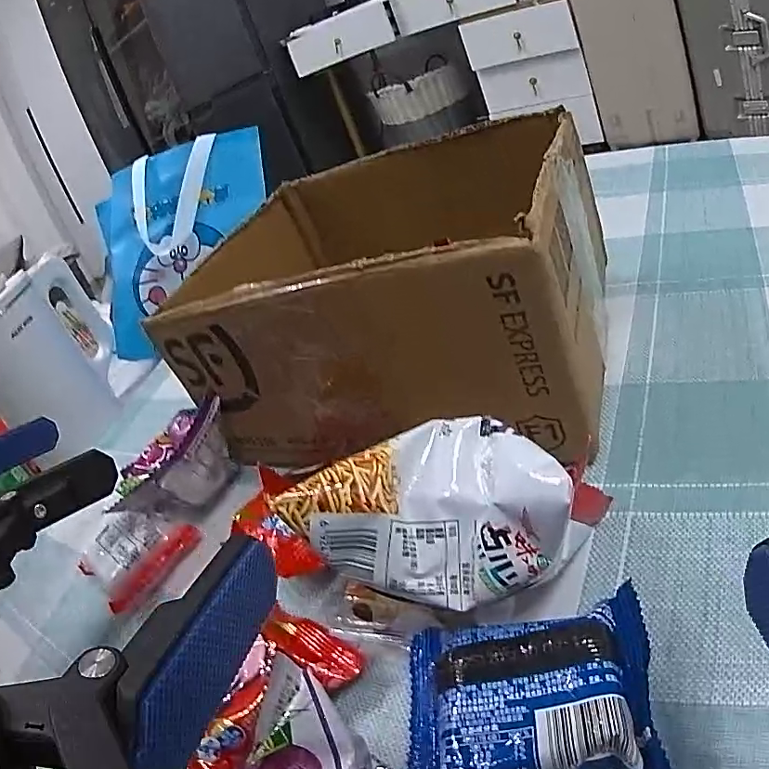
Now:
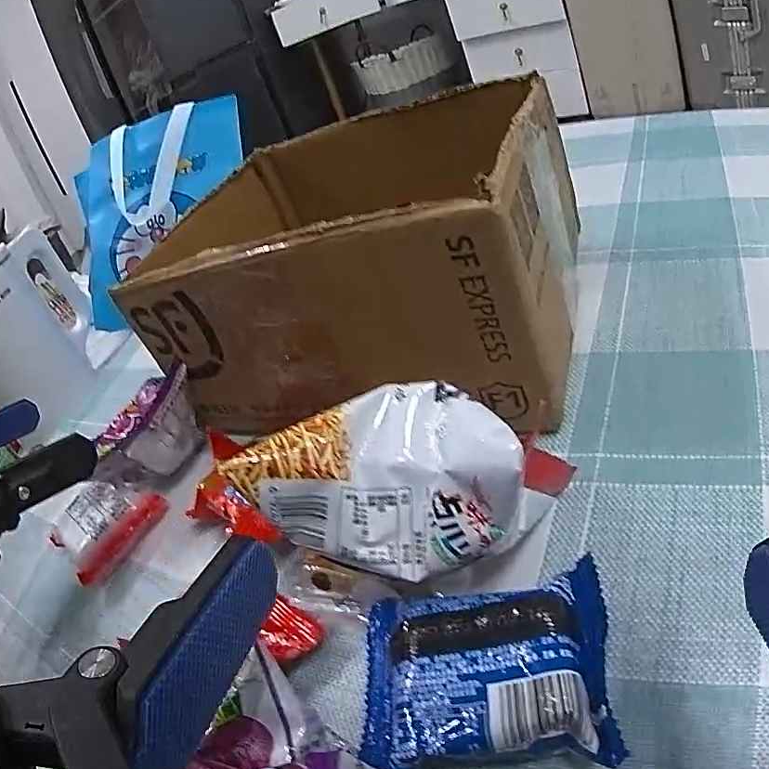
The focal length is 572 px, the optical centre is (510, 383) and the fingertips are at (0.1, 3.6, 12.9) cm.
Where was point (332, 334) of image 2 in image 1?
[370, 369]
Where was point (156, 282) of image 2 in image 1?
[191, 315]
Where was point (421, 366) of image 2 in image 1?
[461, 400]
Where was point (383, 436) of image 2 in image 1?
[430, 470]
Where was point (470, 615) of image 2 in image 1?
[515, 643]
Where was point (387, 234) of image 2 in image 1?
[429, 271]
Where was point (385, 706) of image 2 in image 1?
[431, 733]
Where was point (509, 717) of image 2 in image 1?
[556, 741]
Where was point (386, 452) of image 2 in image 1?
[434, 486]
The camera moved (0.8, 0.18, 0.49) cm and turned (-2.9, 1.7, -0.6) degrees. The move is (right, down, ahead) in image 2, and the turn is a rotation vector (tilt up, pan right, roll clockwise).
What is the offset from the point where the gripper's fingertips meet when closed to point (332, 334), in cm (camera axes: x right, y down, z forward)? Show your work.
In image 1: (370, 369)
Lens distortion: too large to triangulate
Depth ≈ 22.5 cm
Right of the camera ≈ -7.3 cm
Down from the camera ≈ -2.0 cm
Offset = (right, down, depth) - fingertips = (-7.3, -2.0, 22.5) - (0.1, 3.6, 12.9) = (-7.4, -5.6, 9.6) cm
Between the fingers? no
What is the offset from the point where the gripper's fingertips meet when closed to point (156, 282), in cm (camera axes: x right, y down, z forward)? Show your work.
In image 1: (191, 315)
Lens distortion: too large to triangulate
Depth ≈ 22.2 cm
Right of the camera ≈ -16.2 cm
Down from the camera ≈ -4.6 cm
Offset = (right, down, depth) - fingertips = (-16.2, -4.6, 22.2) - (0.1, 3.6, 12.9) = (-16.3, -8.2, 9.3) cm
Between the fingers? no
